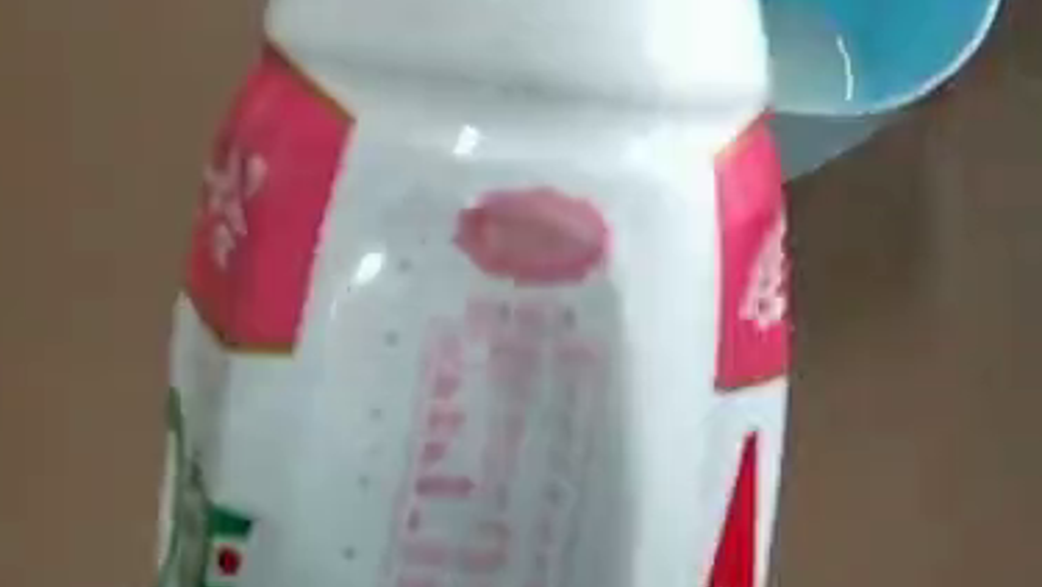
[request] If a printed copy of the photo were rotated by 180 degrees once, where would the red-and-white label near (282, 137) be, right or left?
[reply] Right.
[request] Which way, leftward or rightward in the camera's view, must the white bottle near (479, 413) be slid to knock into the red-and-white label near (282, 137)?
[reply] Leftward.
